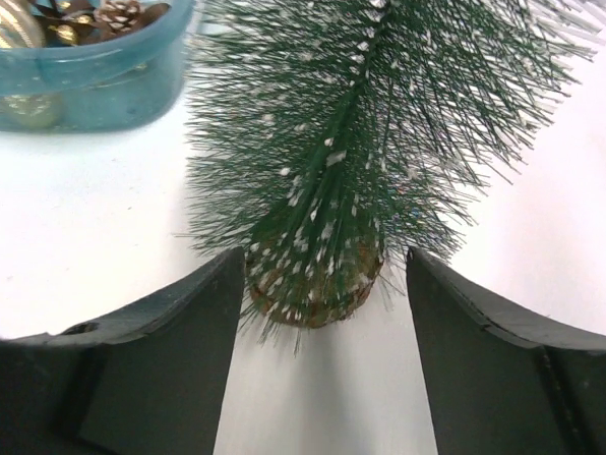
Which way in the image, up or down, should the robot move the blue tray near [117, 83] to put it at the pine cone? up
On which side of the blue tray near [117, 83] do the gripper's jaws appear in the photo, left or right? right
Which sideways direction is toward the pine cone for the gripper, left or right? left
